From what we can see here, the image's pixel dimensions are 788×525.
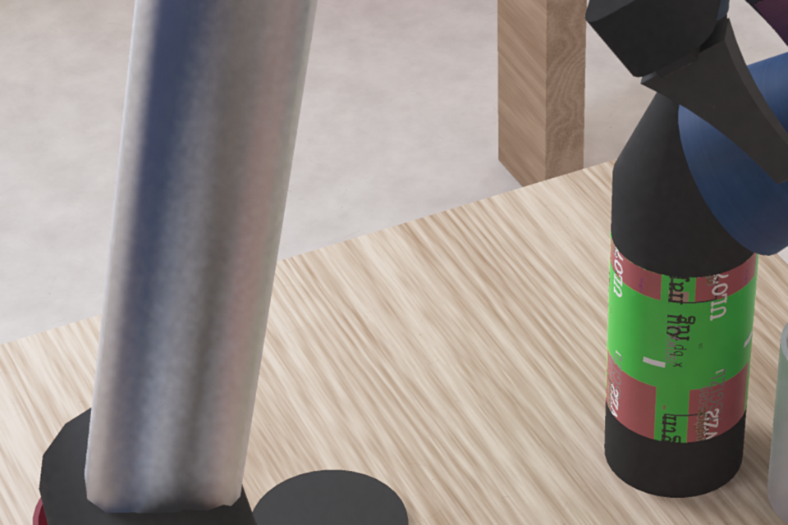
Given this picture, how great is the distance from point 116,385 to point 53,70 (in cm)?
217.1

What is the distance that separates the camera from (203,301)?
88.0 cm

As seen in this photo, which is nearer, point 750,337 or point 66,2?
point 750,337

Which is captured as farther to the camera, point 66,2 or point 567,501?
point 66,2

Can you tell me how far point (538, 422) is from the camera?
130.4cm

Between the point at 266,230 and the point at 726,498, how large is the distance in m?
0.457

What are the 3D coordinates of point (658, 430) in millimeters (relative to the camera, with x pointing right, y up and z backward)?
(139, -88, -1224)

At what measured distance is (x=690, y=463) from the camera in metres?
1.236

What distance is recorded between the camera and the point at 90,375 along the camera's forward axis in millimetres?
1349

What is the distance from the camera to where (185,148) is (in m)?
0.842

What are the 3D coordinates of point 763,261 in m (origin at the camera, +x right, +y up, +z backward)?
(0.225, 0.001, -1.414)

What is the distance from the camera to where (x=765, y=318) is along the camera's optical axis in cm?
137.0

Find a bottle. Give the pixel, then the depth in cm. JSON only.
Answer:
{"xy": [674, 321], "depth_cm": 117.8}

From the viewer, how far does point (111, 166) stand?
2.860 m

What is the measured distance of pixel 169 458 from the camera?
92.3 cm

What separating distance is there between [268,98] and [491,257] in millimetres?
601

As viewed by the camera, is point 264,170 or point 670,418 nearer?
point 264,170

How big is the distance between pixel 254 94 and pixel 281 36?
2.4 cm
